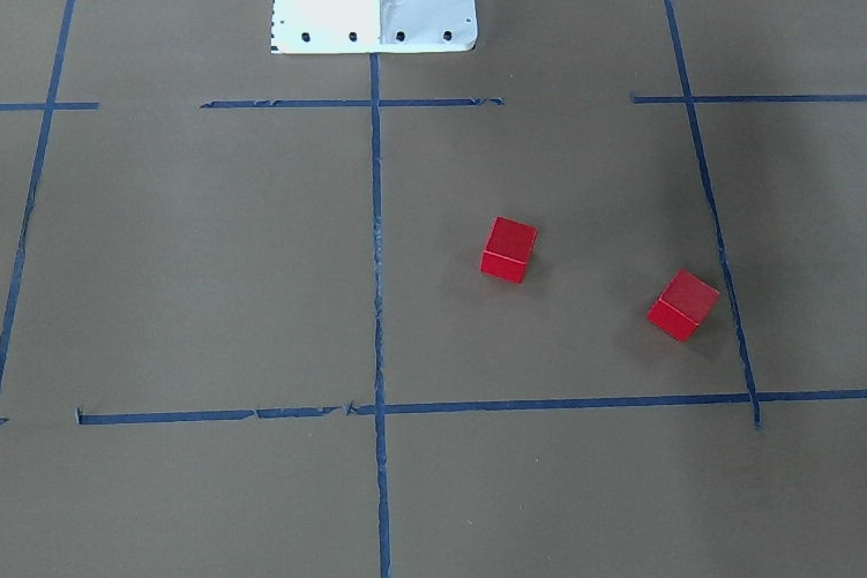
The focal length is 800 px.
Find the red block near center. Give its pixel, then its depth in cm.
(508, 250), 86.2 cm
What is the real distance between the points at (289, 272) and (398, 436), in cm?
22.6
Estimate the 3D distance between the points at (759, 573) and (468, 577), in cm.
28.6
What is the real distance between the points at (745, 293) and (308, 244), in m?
0.503
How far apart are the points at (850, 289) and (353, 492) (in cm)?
61.1
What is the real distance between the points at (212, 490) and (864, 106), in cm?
92.3
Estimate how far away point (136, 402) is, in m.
0.826
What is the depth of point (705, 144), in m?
0.998
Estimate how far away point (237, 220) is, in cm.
92.1
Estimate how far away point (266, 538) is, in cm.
77.9
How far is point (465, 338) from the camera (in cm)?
87.8
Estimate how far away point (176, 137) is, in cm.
96.5
